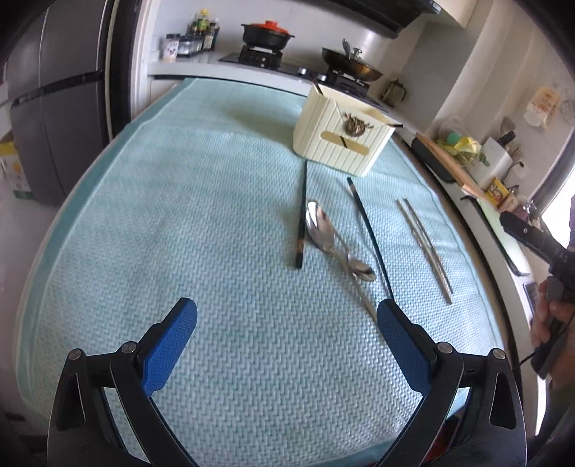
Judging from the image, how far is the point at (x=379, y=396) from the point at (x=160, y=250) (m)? 0.27
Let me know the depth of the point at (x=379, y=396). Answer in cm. 17
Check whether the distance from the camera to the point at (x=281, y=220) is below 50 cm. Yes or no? Yes
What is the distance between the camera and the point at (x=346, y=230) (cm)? 31
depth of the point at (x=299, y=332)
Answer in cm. 20
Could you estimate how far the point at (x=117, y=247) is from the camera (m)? 0.19
